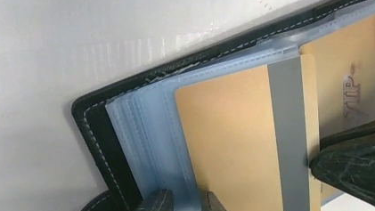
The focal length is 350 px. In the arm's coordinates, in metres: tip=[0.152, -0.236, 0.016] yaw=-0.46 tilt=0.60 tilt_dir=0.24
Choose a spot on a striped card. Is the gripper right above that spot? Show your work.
Striped card: pixel (240, 163)
Going straight down, the gripper lands at: (183, 194)
Error right in the image ≈ 0.024 m
Error up in the image ≈ 0.012 m
Image right, in the arm's axes = (cos(yaw), sin(yaw)) = (cos(-0.46), sin(-0.46)) = (0.896, -0.444)
Image up, in the arm's axes = (-sin(yaw), cos(yaw)) = (0.444, 0.896)
Move = error right × image right + error up × image up = 0.024 × (0.896, -0.444) + 0.012 × (0.444, 0.896) = (0.027, 0.000) m
New position = tip + move = (0.152, -0.236) + (0.027, 0.000) = (0.179, -0.236) m
Distance to move = √(0.027² + 0.000²) = 0.027 m
Lined up (within 0.02 m)? 0.027 ≥ 0.02, so no
